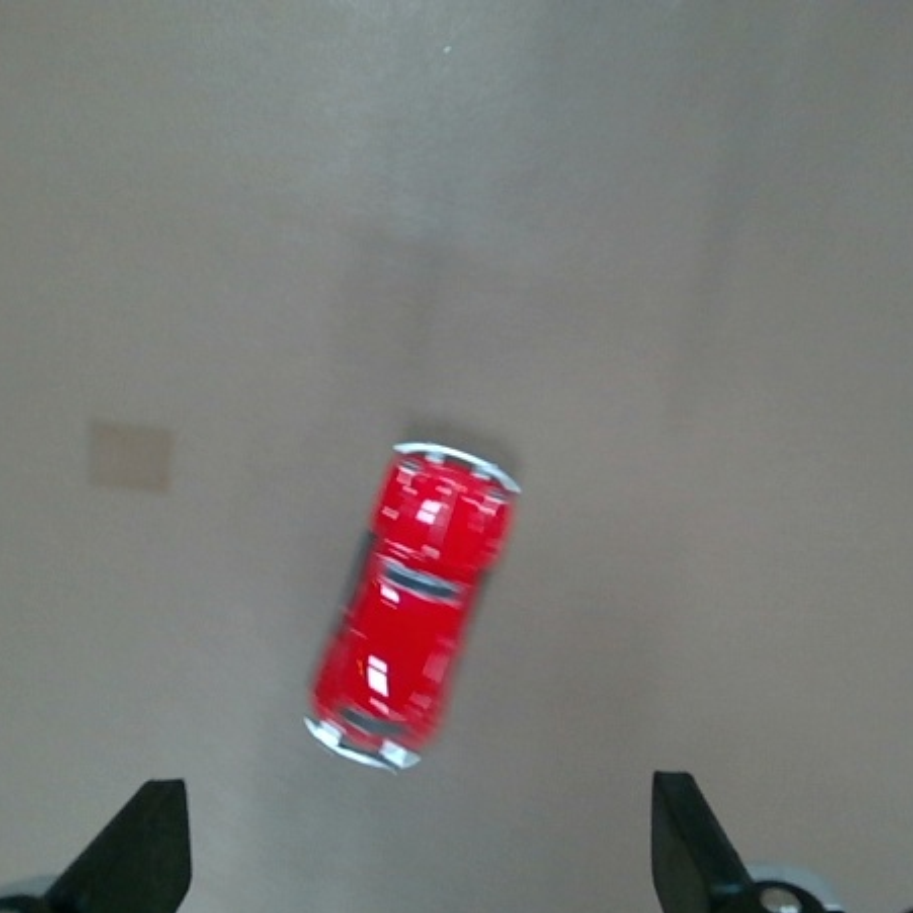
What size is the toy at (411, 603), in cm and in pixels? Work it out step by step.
Actual size ≈ 11.6 cm
Endpoints: (357, 760), (464, 453)
Size in the image = √((464 - 357)² + (760 - 453)²) = 325 px
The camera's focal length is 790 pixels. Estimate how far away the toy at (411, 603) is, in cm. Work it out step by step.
Depth = focal length · actual size / size in the image = 790 · 11.6 / 325 = 28.2 cm
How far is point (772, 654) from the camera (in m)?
0.298
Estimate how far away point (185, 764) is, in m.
0.291
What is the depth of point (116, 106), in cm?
25.6
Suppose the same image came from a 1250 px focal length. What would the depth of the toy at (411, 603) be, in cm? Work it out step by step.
Depth = focal length · actual size / size in the image = 1250 · 11.6 / 325 = 44.6 cm
